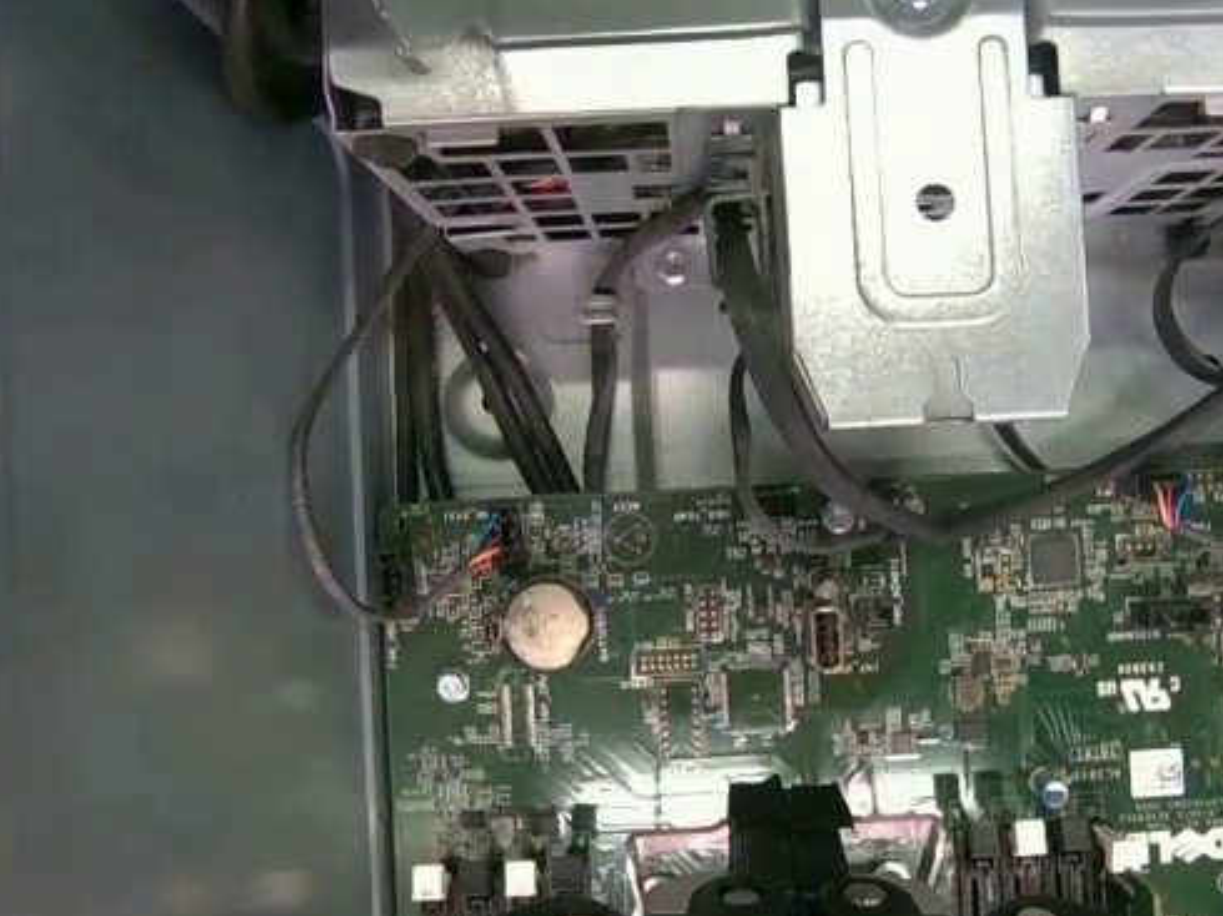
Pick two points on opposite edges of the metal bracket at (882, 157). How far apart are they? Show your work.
True size ≈ 4.9 cm
Edge pixels: (778, 164), (1075, 145)
Size in pixels = √((1075 - 778)² + (164 - 145)²) = 298 px
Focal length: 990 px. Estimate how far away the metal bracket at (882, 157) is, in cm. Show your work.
Distance from the camera = focal length · true size / size in pixels = 990 · 4.9 / 298 = 16.3 cm
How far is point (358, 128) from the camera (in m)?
0.164
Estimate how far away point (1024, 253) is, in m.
0.160
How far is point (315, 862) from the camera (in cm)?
20.0
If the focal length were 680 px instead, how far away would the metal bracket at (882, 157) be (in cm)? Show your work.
Distance from the camera = focal length · true size / size in pixels = 680 · 4.9 / 298 = 11.2 cm
